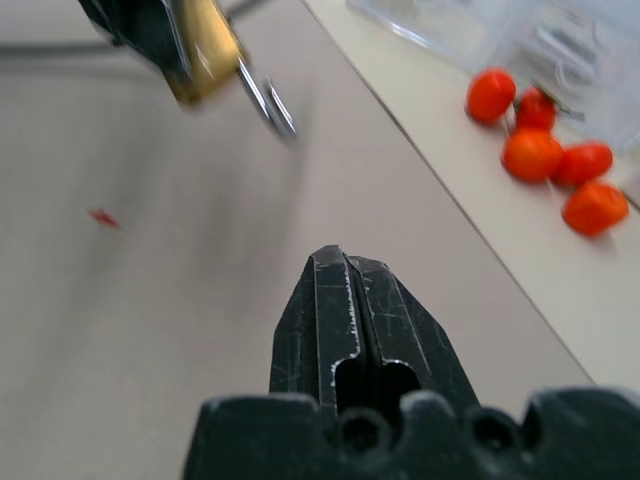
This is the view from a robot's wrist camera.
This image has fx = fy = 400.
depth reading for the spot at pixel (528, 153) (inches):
12.0
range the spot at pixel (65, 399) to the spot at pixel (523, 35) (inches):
16.7
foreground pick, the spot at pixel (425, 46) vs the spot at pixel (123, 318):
spot at pixel (123, 318)
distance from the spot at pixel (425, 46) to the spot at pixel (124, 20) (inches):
14.0
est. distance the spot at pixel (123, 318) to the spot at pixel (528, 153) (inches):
11.8
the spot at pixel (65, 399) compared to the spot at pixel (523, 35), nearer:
spot at pixel (65, 399)
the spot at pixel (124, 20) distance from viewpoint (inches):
4.4
